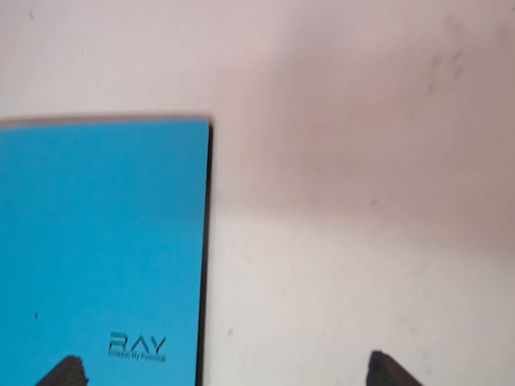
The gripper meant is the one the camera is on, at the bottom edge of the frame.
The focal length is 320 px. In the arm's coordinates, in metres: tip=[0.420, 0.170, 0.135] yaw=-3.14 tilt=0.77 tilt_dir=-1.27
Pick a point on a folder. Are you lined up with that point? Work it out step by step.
Folder: at (70, 262)
Spot straight below the gripper: (269, 322)
Offset right in the image ~ -0.149 m
Offset up in the image ~ 0.038 m
Image right, in the arm's axes = (cos(yaw), sin(yaw)) = (cos(-3.14), sin(-3.14)) = (-1.000, -0.002)
Image up, in the arm's axes = (-sin(yaw), cos(yaw)) = (0.002, -1.000)
Move = offset right * image right + offset up * image up = -0.149 * (-1.000, -0.002) + 0.038 * (0.002, -1.000) = (0.149, -0.038) m
Goal = tip + move = (0.420, 0.170) + (0.149, -0.038) = (0.569, 0.132) m
Length of the move = sqrt(0.149**2 + (-0.038)**2) = 0.154 m
Lined up (within 0.02 m)? 0.154 >= 0.02, so no
